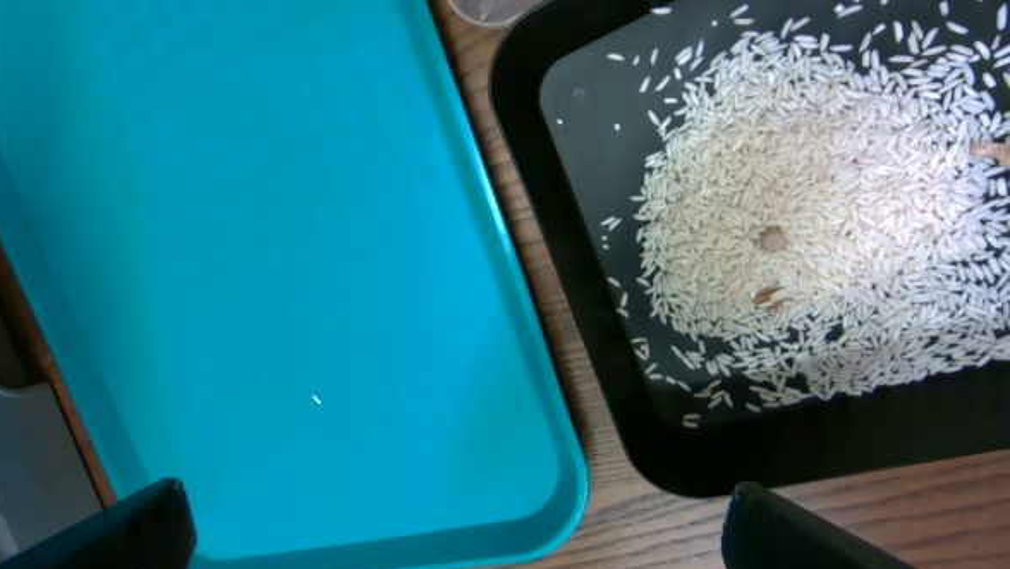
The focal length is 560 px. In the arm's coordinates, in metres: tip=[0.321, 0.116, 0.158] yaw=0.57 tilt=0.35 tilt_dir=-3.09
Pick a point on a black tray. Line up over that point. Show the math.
Black tray: at (935, 420)
Going straight down, the gripper lands at: (568, 304)
Gap right in the picture ≈ 0.131 m
Gap up in the picture ≈ -0.028 m
Picture right, in the arm's axes = (cos(yaw), sin(yaw)) = (cos(0.57), sin(0.57)) = (0.842, 0.540)
Picture up, in the arm's axes = (-sin(yaw), cos(yaw)) = (-0.540, 0.842)
Move = gap right * picture right + gap up * picture up = 0.131 * (0.842, 0.540) + (-0.028) * (-0.540, 0.842) = (0.125, 0.047) m
New position = tip + move = (0.321, 0.116) + (0.125, 0.047) = (0.446, 0.163) m
Length of the move = sqrt(0.125^2 + 0.047^2) = 0.134 m
Already lined up (within 0.02 m)? 0.134 >= 0.02, so no
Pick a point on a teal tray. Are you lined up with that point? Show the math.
Teal tray: at (217, 152)
Going straight down, the gripper lands at: (568, 304)
Gap right in the picture ≈ -0.186 m
Gap up in the picture ≈ 0.062 m
Picture right, in the arm's axes = (cos(yaw), sin(yaw)) = (cos(0.57), sin(0.57)) = (0.842, 0.540)
Picture up, in the arm's axes = (-sin(yaw), cos(yaw)) = (-0.540, 0.842)
Move = gap right * picture right + gap up * picture up = -0.186 * (0.842, 0.540) + 0.062 * (-0.540, 0.842) = (-0.190, -0.048) m
New position = tip + move = (0.321, 0.116) + (-0.190, -0.048) = (0.131, 0.068) m
Length of the move = sqrt((-0.190)^2 + (-0.048)^2) = 0.196 m
Lined up (within 0.02 m)? 0.196 >= 0.02, so no
